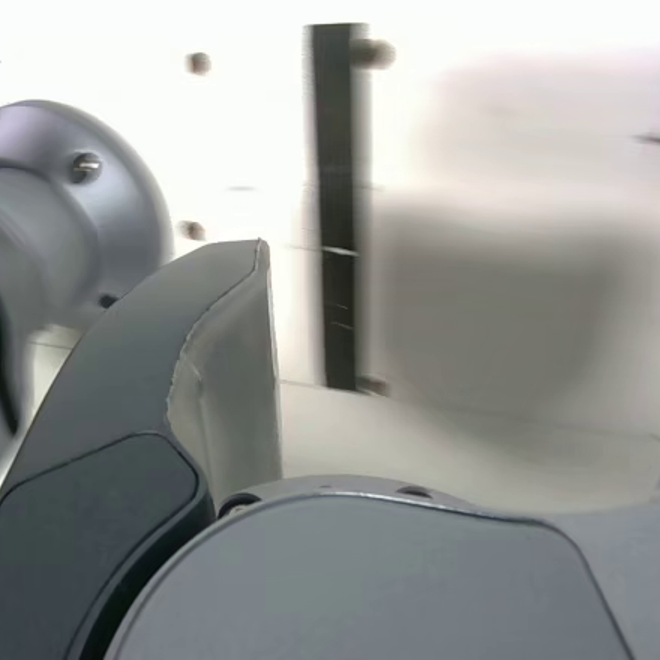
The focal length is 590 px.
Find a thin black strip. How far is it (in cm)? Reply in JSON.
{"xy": [333, 78], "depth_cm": 19.8}
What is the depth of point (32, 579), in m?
0.060
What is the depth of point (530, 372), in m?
0.228
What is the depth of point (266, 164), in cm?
22.1
